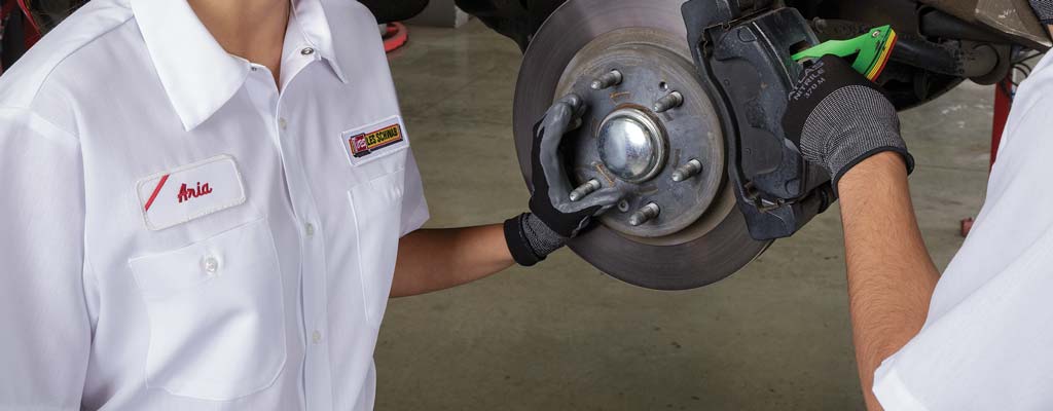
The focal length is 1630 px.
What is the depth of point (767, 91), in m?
1.64
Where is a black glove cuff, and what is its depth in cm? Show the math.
Location: (870, 154)
Endpoints: (834, 176), (909, 152)
Span in the image = √((909 − 834)² + (176 − 152)²) = 79 px
Actual span ≈ 7.0 cm
Distance = focal length × actual span / span in the image = 1630 × 7.0 / 79 = 144.4 cm
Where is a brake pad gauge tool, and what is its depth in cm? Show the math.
Location: (860, 47)
Endpoints: (793, 55), (895, 45)
Span in the image = √((895 − 793)² + (55 − 45)²) = 102 px
Actual span ≈ 10.0 cm
Distance = focal length × actual span / span in the image = 1630 × 10.0 / 102 = 159.8 cm
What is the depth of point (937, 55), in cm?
212.7
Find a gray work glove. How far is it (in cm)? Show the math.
Location: (553, 191)
Endpoints: (536, 263), (572, 95)
Span in the image = √((572 − 536)² + (263 − 95)²) = 172 px
Actual span ≈ 19.0 cm
Distance = focal length × actual span / span in the image = 1630 × 19.0 / 172 = 180.1 cm
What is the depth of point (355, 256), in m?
1.56
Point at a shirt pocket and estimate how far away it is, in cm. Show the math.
Location: (215, 315)
Endpoints: (203, 398), (229, 229)
Span in the image = √((229 − 203)² + (398 − 229)²) = 171 px
Actual span ≈ 14.9 cm
Distance = focal length × actual span / span in the image = 1630 × 14.9 / 171 = 142.0 cm
